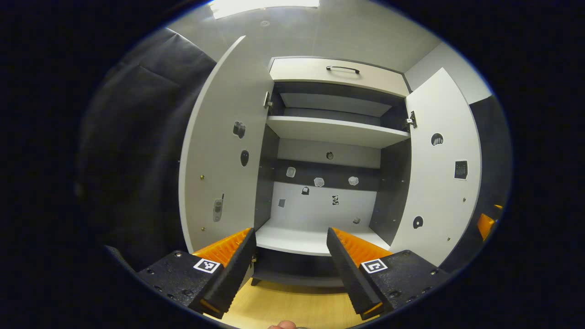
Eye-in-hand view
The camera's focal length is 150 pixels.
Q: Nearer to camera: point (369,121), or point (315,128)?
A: point (315,128)
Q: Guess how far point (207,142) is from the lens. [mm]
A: 187 millimetres
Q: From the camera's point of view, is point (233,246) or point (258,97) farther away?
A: point (258,97)
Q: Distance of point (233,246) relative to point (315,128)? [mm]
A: 445 millimetres
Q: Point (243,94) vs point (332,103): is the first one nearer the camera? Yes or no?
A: yes
